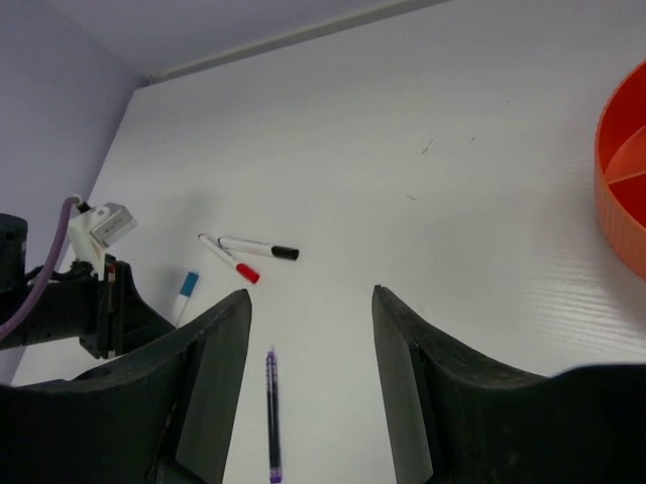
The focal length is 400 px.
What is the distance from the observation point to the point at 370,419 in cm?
32.3

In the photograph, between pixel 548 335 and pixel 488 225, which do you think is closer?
pixel 548 335

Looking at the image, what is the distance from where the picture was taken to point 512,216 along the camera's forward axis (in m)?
0.321

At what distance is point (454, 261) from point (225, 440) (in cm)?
26.3

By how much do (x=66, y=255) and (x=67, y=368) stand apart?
0.215 metres

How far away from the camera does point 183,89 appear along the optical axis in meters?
0.700

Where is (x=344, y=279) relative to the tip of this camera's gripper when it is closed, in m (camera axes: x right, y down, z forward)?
(0.024, 0.014, 0.234)

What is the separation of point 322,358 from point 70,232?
270mm

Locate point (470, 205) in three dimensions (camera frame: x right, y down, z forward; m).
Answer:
(0.126, -0.034, 0.343)

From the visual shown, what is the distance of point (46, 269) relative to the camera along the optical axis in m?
0.355

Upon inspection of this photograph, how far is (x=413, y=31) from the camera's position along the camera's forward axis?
0.454m

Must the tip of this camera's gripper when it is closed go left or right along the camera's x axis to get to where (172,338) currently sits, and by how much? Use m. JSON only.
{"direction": "left", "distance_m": 0.032}

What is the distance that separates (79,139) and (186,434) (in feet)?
2.666

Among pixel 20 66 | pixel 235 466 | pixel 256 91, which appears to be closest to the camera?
pixel 235 466

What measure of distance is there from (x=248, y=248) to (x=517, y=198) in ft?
0.928

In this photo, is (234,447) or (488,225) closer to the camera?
(488,225)

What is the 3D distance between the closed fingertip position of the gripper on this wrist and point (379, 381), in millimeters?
210

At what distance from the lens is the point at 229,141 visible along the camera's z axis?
0.567m

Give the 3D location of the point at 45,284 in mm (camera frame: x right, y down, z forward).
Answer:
(-247, 35, 349)

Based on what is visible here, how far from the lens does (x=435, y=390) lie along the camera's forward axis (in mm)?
67

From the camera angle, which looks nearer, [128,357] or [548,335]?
[128,357]

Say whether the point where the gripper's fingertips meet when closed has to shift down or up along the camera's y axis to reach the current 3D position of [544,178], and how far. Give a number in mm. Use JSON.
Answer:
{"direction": "up", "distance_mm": 72}

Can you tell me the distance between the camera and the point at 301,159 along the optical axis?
0.475 metres

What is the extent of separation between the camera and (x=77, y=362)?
571 mm

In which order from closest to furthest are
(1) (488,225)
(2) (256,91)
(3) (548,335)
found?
(3) (548,335)
(1) (488,225)
(2) (256,91)

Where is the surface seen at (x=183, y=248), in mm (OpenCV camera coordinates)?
(-189, 5, 533)

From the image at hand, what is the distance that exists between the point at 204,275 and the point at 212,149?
201 millimetres
